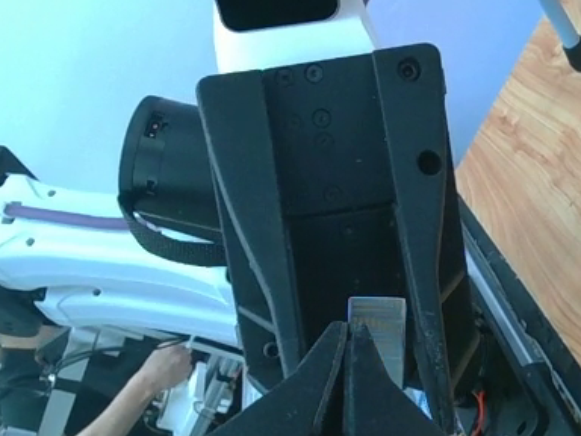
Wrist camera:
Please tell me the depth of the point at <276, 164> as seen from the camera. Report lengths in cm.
19.7

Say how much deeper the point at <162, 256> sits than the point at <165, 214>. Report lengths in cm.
6.7

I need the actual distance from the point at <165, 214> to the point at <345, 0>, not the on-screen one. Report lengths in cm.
13.0

